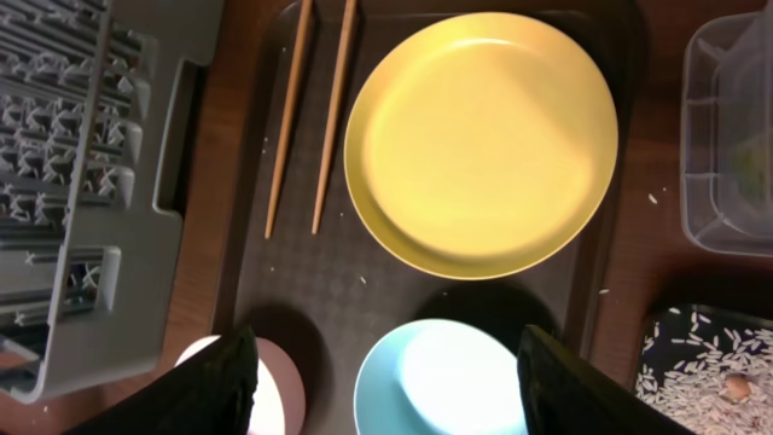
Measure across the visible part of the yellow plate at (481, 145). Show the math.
Physical size ≈ 18.4 cm
Edges: (346, 146), (616, 146)
Size in pixels = 616 − 346 = 270 px
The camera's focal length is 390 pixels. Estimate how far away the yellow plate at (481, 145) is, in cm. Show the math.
Depth = focal length × physical size ÷ size in pixels = 390 × 18.4 ÷ 270 = 26.6 cm
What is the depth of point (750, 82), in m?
0.221
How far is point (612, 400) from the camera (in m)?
0.061
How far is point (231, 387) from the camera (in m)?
0.081
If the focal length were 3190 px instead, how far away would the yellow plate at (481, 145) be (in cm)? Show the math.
Depth = focal length × physical size ÷ size in pixels = 3190 × 18.4 ÷ 270 = 217.4 cm
